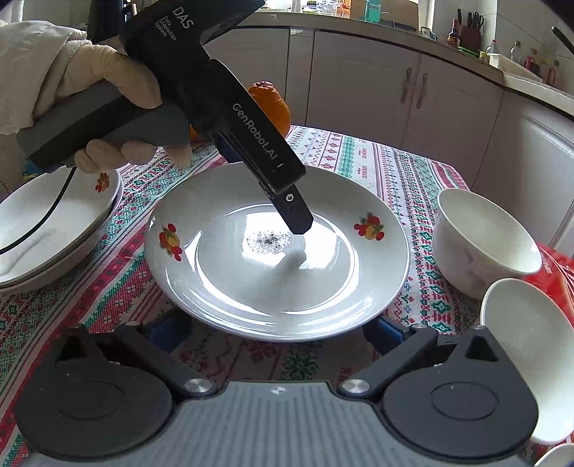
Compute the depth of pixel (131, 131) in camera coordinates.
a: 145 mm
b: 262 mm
a: 145 mm
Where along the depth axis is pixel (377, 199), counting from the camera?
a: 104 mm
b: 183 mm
b: 183 mm
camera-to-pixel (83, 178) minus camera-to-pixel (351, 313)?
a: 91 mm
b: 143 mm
a: 91 mm
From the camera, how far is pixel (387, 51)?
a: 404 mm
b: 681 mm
b: 681 mm
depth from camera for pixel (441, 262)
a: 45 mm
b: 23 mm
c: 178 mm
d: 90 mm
c: 178 mm
